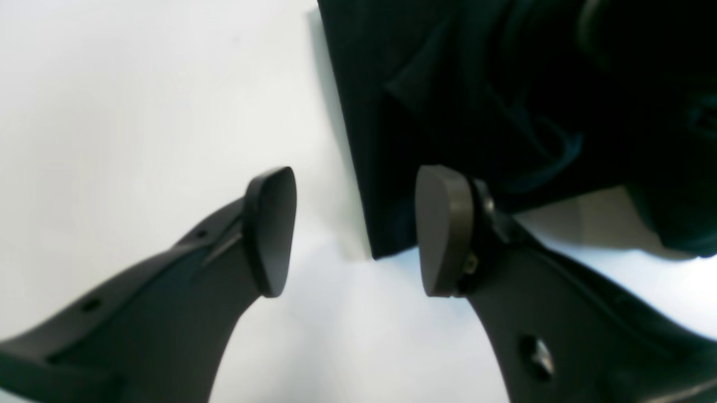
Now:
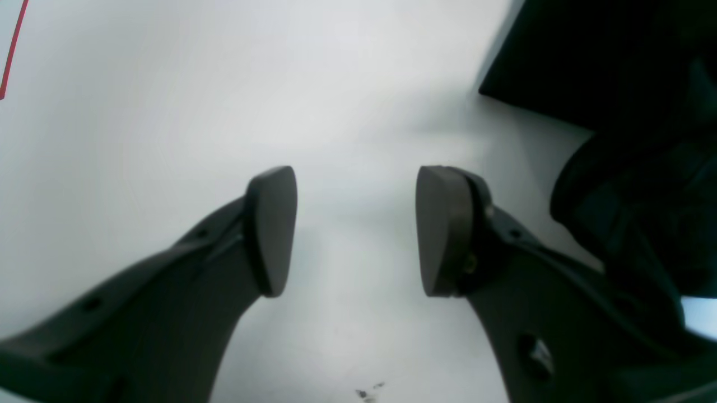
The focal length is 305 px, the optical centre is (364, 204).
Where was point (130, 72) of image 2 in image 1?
out of view
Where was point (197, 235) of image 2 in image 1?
on the gripper
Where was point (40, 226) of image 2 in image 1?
out of view
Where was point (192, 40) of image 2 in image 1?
out of view
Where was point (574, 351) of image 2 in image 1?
on the gripper
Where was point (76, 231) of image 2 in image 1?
out of view
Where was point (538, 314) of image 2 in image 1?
on the gripper
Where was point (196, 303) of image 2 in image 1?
on the gripper
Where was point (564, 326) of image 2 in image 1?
on the gripper
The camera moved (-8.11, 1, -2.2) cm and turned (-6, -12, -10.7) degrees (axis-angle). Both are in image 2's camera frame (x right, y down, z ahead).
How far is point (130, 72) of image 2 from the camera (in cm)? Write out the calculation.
Match in image 1: out of view, so can't triangulate
Estimated depth ≈ 24.9 cm
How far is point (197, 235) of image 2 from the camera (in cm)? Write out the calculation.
Match in image 1: it moves with the camera, so can't triangulate
Estimated depth ≈ 7.9 cm
